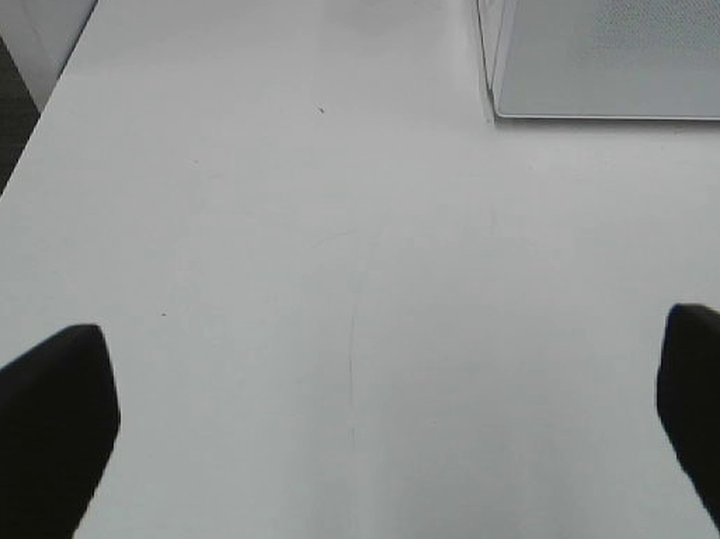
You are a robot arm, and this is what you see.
> Lateral shift needed to align the end effector with the microwave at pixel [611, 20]? Answer in a sentence.
The off-center distance of the microwave from the gripper centerline is 14.8cm to the right.
> To center the gripper's aim on the microwave, which vertical direction in the camera picture? Answer in a sentence.
As shown by the wrist cam, the gripper reaches the microwave in aim by moving up.
> With 80cm more along my pointing direction, would I still be short of the microwave?
No
